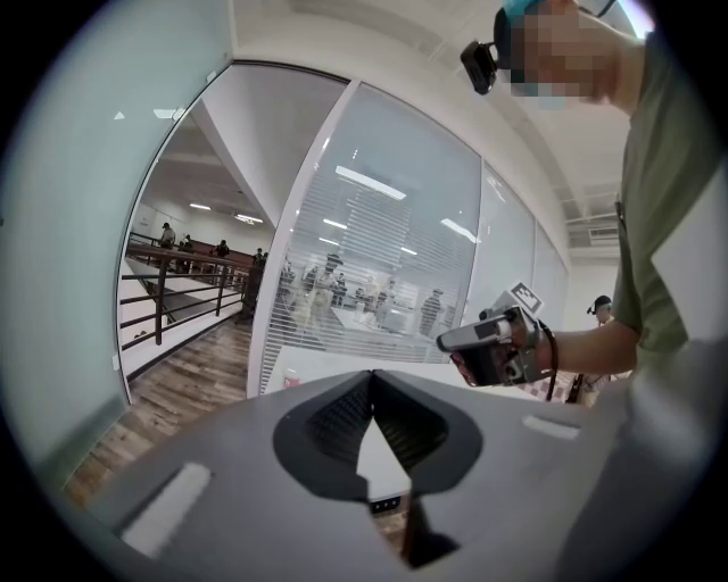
Tell me how far into the scene the surface at (487, 148) sits, measured from the camera. Answer in a sentence.
I'd say 41.5 in.
Tell me how far into the scene the surface at (416, 246) sits, measured from the camera. Answer in a sentence.
I'd say 34.7 in.
Tell me how far into the scene the surface at (377, 360) sits, measured from the camera. Answer in a sentence.
I'd say 31.1 in.
Tell me how far into the scene the surface at (283, 354) sits, measured from the camera. Answer in a sentence.
I'd say 23.6 in.
Tell me how far into the scene the surface at (259, 143) sits, measured from the camera. Answer in a sentence.
I'd say 65.5 in.
